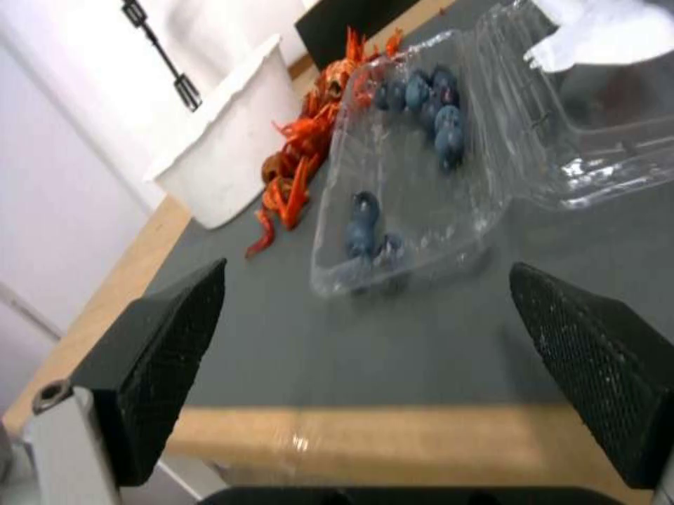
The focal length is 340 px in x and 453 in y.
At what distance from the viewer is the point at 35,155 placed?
0.987m

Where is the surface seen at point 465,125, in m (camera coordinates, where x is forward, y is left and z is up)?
(0.236, -0.088, 0.066)

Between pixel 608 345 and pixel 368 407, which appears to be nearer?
pixel 608 345

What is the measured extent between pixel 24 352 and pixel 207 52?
2.596 ft

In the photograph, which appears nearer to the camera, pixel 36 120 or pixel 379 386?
pixel 379 386

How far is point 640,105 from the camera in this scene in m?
0.168

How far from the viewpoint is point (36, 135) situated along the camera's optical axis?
0.995 meters

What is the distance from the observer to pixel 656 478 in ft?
0.237

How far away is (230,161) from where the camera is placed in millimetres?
394

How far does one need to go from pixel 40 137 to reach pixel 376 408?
50.03 inches

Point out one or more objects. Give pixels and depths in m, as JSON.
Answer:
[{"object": "lid", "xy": [597, 90], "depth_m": 0.188}]

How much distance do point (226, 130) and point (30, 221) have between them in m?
0.950

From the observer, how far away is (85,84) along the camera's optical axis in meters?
1.025

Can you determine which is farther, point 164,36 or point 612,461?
point 164,36

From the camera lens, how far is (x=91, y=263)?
3.537ft

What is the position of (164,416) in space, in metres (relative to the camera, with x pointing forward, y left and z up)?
(0.083, 0.043, -0.030)

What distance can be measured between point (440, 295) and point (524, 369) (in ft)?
0.171

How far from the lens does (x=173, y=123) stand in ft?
3.381
